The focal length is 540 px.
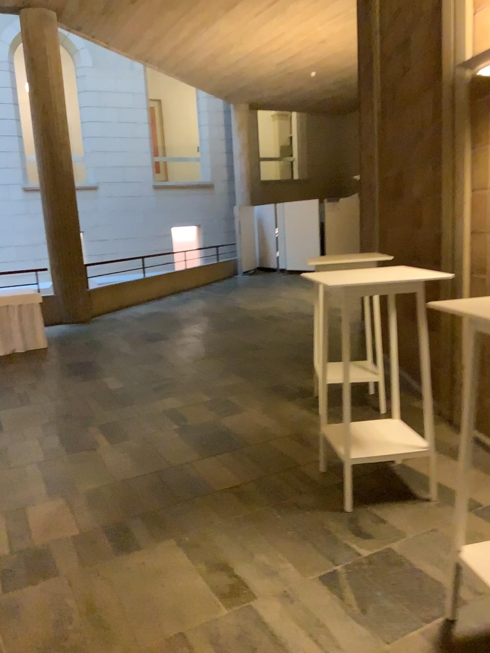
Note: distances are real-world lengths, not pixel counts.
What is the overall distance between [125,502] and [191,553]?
2.13 feet

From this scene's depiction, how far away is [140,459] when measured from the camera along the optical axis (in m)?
3.50

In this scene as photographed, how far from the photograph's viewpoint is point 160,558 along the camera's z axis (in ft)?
7.99

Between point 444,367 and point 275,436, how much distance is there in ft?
4.42

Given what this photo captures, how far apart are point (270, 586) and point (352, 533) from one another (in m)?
0.52

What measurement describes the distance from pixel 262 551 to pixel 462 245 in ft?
7.59

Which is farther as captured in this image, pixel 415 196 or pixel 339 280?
pixel 415 196

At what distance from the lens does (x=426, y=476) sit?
2.92 meters

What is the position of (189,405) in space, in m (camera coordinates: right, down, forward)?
(-0.45, 0.70, 4.44)

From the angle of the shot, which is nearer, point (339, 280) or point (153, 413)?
point (339, 280)

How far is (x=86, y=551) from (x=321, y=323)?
166 centimetres

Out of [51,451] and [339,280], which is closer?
[339,280]

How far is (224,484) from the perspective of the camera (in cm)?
309

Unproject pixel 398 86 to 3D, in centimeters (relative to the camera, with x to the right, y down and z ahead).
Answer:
(126, -191, 446)

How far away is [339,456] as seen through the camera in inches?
109

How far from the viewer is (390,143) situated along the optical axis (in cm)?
483

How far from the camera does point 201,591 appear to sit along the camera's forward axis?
2199mm

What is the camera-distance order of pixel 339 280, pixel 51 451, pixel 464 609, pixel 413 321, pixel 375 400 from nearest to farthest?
pixel 464 609 → pixel 339 280 → pixel 51 451 → pixel 375 400 → pixel 413 321

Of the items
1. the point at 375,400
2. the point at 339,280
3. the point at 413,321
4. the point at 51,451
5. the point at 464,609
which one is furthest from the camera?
the point at 413,321

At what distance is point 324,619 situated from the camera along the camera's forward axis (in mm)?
2004

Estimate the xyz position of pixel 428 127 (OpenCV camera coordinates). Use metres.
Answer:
(1.37, -1.42, 4.03)

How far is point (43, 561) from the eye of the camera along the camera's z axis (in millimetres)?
2486

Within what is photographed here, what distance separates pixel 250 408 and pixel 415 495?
5.57ft
